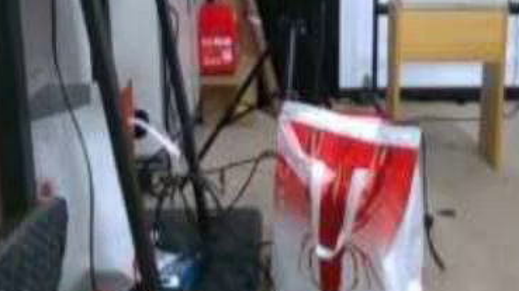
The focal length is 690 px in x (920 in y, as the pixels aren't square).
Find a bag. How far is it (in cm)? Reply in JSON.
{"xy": [348, 249], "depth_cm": 131.7}
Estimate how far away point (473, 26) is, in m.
2.084
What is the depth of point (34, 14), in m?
1.193
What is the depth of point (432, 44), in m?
2.099
